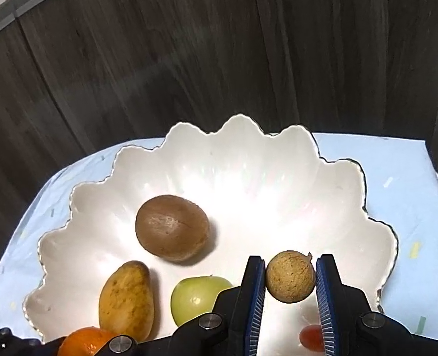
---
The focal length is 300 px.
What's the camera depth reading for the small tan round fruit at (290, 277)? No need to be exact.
108mm

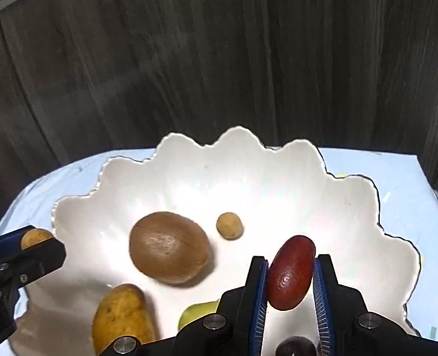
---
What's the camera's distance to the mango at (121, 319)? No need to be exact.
183mm

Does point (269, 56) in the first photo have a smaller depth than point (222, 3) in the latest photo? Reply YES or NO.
NO

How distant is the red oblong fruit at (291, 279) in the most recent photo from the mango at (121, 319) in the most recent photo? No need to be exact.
136mm

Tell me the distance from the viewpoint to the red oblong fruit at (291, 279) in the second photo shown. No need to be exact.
106mm

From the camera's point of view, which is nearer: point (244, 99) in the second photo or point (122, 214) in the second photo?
Point (122, 214) in the second photo

